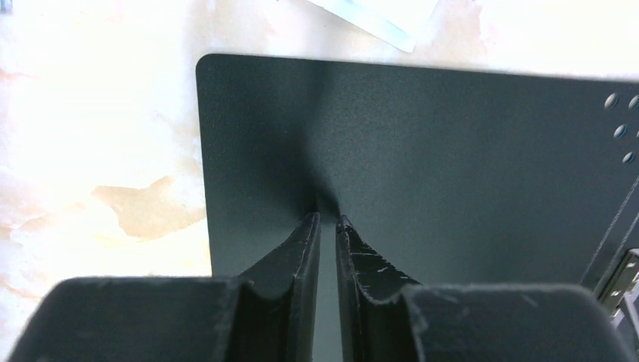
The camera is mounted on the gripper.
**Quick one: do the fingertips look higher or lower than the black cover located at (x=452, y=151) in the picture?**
lower

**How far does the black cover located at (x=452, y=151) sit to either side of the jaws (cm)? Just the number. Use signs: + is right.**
6.0

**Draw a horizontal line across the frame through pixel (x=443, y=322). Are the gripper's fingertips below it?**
no

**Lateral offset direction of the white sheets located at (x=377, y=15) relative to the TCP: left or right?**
right

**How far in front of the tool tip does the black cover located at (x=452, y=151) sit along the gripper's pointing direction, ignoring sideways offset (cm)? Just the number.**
2.9

